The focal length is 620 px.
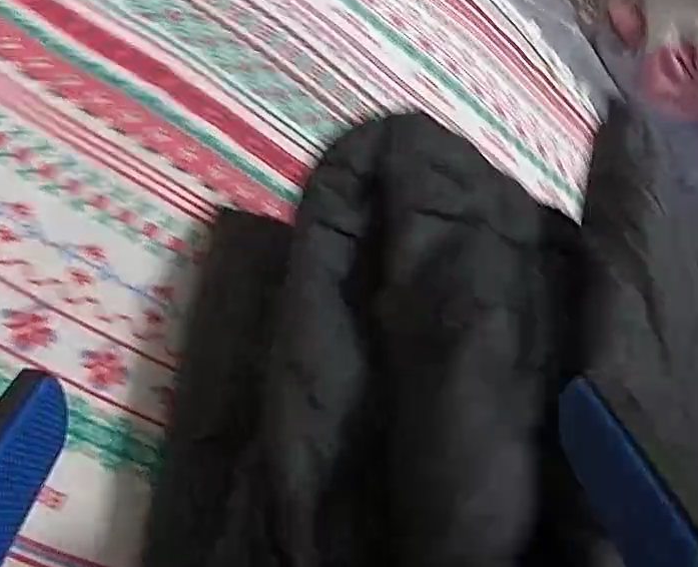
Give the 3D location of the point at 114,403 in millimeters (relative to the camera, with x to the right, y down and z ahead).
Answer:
(-73, 39, 183)

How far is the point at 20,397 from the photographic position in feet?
0.32

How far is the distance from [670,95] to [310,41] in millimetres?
496

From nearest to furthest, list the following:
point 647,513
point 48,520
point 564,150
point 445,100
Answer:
point 647,513, point 48,520, point 445,100, point 564,150

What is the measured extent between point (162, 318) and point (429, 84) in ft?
0.91

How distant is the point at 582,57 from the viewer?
65.2 cm

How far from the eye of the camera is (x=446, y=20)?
47.0 cm

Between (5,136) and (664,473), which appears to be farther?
(5,136)

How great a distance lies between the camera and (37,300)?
0.18 m

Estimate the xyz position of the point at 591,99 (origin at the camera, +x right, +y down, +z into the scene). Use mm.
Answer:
(283, -205, 649)

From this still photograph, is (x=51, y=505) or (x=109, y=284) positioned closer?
(x=51, y=505)

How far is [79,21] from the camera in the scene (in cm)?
21.9

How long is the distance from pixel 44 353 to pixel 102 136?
0.285ft

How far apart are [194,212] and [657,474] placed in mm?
191

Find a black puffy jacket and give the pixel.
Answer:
(416, 478)

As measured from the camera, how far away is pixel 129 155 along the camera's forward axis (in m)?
0.22

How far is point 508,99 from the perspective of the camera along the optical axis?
19.39 inches

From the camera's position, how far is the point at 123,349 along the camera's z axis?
192 millimetres
